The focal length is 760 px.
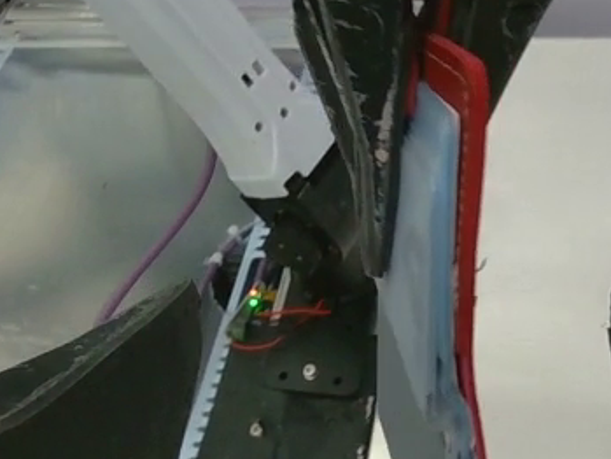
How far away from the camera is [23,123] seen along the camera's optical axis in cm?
78.5

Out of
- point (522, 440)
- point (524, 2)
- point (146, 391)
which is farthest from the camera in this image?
point (522, 440)

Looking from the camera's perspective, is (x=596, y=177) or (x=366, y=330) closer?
(x=366, y=330)

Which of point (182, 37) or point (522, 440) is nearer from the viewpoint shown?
point (182, 37)

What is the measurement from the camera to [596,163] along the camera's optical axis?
0.588 m

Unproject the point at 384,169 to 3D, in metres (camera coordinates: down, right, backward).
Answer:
(-0.014, 0.019, -0.179)

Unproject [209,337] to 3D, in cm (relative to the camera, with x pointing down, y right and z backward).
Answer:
(8.1, -7.0, -58.7)

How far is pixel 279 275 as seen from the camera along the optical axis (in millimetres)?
592

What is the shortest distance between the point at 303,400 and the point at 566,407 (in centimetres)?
17.9

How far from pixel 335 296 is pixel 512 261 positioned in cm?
13.6

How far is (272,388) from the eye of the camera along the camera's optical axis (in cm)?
54.3

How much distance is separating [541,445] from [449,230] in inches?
15.06

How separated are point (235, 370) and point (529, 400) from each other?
8.26 inches

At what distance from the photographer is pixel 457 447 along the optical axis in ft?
0.517

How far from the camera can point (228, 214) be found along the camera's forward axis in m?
0.652

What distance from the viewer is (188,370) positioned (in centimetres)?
14.5

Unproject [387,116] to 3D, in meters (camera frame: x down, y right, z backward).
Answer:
(-0.026, 0.019, -0.171)

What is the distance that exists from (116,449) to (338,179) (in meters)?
0.362

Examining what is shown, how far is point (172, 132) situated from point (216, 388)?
0.272 metres

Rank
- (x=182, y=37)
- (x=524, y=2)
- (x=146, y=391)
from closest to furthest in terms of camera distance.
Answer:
1. (x=146, y=391)
2. (x=524, y=2)
3. (x=182, y=37)

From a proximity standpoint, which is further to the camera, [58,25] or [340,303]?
[58,25]

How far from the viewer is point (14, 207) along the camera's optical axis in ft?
2.366

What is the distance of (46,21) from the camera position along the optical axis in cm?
87.2
